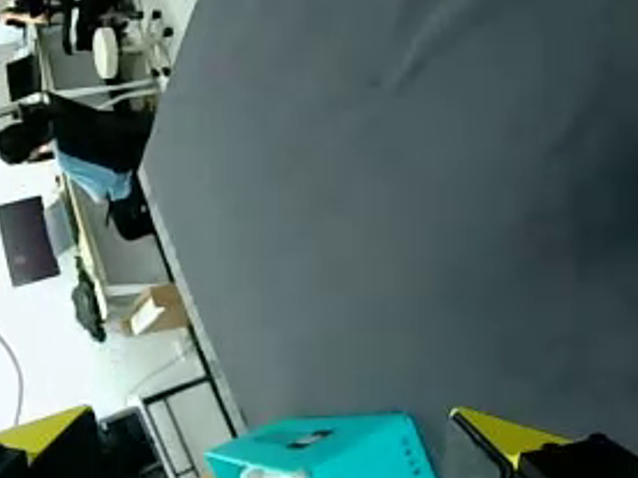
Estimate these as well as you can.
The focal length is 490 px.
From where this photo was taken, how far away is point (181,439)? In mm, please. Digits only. 3144
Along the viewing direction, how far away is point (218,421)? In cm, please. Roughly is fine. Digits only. 332
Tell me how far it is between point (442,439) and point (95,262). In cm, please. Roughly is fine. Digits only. 253
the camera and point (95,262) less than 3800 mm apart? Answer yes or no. Yes
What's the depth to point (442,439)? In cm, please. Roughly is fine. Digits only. 51
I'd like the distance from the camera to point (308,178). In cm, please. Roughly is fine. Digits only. 59
